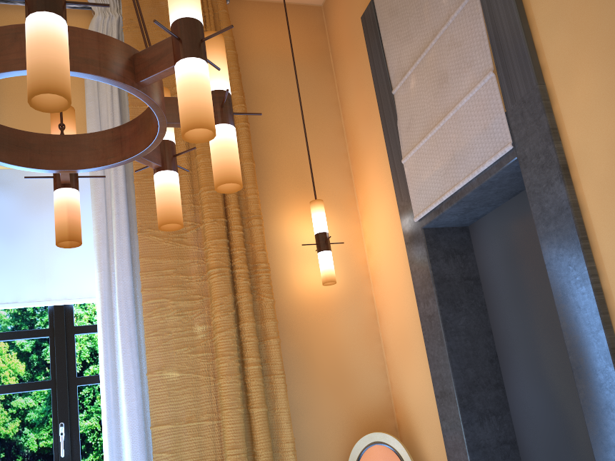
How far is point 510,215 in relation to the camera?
3150mm

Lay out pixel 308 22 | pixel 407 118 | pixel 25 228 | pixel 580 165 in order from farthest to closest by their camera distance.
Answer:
1. pixel 308 22
2. pixel 25 228
3. pixel 407 118
4. pixel 580 165

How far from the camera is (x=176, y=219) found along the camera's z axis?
218 cm

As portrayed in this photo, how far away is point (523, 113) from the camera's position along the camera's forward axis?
2.60m

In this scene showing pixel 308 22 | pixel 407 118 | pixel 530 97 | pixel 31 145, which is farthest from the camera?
pixel 308 22

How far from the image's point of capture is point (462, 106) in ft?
9.77

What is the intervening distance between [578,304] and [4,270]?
307 centimetres

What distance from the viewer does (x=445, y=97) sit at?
313 cm

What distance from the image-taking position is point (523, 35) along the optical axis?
2586 mm

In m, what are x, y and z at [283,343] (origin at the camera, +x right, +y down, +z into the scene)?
(-0.15, 0.68, 3.79)

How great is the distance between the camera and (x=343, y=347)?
3.90 meters

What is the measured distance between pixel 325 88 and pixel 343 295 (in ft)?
4.94

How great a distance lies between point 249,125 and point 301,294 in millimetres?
1114

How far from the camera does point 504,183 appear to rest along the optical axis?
2913 mm

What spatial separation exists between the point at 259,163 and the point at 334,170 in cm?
52

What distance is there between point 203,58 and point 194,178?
2227 millimetres

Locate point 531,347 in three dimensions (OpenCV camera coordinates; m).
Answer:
(1.08, 0.56, 3.02)

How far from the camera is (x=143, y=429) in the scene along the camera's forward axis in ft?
10.7

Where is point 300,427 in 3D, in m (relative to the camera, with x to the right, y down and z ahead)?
(-0.04, 1.15, 3.65)

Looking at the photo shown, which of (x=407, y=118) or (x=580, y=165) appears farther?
(x=407, y=118)

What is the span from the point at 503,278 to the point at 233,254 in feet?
4.94

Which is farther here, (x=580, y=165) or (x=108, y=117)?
(x=108, y=117)

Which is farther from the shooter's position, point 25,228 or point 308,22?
point 308,22
